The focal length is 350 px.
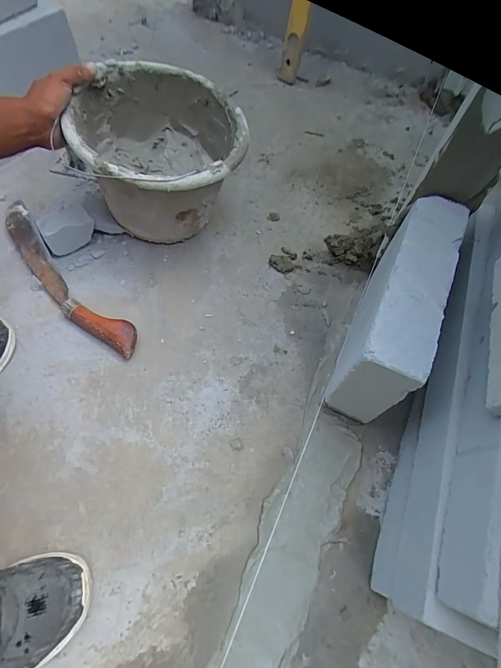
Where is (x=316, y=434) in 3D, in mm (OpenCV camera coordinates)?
(101, 153, 534)

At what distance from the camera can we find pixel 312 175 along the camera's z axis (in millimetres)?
781

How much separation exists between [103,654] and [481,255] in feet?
2.386

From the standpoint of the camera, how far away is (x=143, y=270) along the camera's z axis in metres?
0.645

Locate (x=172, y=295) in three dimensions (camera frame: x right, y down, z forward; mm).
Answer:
(-142, -69, 630)

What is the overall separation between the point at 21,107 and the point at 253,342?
0.461 m

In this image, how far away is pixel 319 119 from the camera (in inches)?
34.65

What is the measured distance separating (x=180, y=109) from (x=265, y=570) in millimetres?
759

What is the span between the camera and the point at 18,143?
458mm

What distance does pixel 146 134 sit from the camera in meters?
0.666

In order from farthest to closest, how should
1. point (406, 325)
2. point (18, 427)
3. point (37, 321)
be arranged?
point (37, 321)
point (18, 427)
point (406, 325)

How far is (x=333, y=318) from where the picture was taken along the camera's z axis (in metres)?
0.632

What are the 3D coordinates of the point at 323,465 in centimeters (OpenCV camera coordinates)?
(10.8, 19.6, 51.8)

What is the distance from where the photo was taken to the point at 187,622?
0.427 meters

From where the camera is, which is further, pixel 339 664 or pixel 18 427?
pixel 18 427

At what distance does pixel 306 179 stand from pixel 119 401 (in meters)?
0.602

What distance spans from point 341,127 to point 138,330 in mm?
727

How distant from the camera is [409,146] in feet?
2.798

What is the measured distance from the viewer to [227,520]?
18.82 inches

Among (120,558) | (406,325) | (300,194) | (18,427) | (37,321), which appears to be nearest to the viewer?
(406,325)

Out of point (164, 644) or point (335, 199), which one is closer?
point (164, 644)

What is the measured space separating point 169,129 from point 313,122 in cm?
39.8
